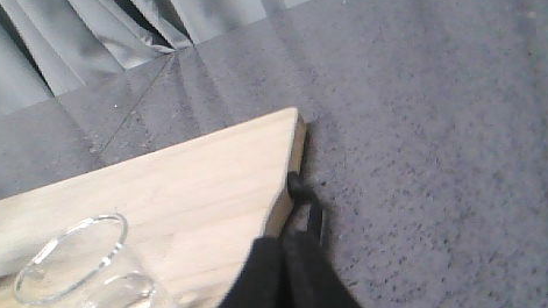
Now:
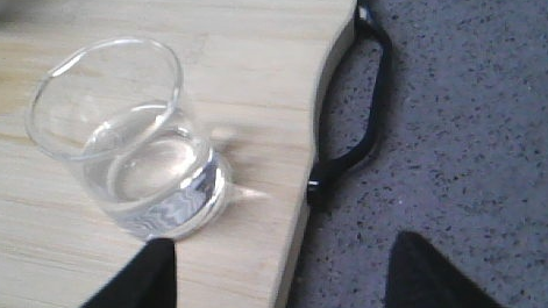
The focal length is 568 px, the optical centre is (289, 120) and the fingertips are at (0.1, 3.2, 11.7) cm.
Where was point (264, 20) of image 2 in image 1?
[216, 210]
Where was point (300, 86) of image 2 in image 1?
[247, 245]
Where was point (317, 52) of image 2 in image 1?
[258, 218]
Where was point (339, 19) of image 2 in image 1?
[273, 191]
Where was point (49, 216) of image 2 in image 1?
out of view
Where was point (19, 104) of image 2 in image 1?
out of view
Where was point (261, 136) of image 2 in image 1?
[217, 290]
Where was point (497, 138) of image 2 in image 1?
[413, 242]
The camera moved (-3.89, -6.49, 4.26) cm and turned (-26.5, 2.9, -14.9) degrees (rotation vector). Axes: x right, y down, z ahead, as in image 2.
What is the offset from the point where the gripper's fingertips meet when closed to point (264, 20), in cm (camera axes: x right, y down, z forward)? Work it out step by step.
Match in image 1: (216, 210)
Lens distortion: small
With the camera's turn undone = (216, 210) rotated by (26.5, -2.9, 14.9) degrees = (196, -84)
Parallax in y = -84 − 20 = -104 px
Pixels from centre = -84 − 120 = -204 px
Depth = (focal length × move down − pixels from centre × move ahead) / parallax = (568 × (-6.49) − (-204) × 4.26) / (-104) = (-3686.32 − (-869.04)) / (-104) = -2817.28 / (-104) = 27.1 cm
Right of the camera = (x − centre x) × depth / focal length = (264 − 289) × 27.1 / 568 = -1.2 cm
Down from the camera = (y − centre y) × depth / focal length = (20 − 120) × 27.1 / 568 = -4.8 cm
Offset = (right, down, depth) − fingertips = (-1.2, -4.8, 27.1) − (0.1, 3.2, 11.7) = (-1.3, -8.0, 15.4) cm
Between the fingers? no
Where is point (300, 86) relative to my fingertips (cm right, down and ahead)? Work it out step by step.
Match in image 1: (247, 245)
Lens distortion: small
With the camera's turn undone = (247, 245) rotated by (26.5, -2.9, 14.9) degrees = (221, -39)
Parallax in y = -39 − 86 = -125 px
Pixels from centre = -39 − 120 = -159 px
Depth = (focal length × move down − pixels from centre × move ahead) / parallax = (568 × (-6.49) − (-159) × 4.26) / (-125) = (-3686.32 − (-677.34)) / (-125) = -3008.98 / (-125) = 24.1 cm
Right of the camera = (x − centre x) × depth / focal length = (300 − 289) × 24.1 / 568 = 0.5 cm
Down from the camera = (y − centre y) × depth / focal length = (86 − 120) × 24.1 / 568 = -1.4 cm
Offset = (right, down, depth) − fingertips = (0.5, -1.4, 24.1) − (0.1, 3.2, 11.7) = (0.4, -4.6, 12.4) cm
Between the fingers? no
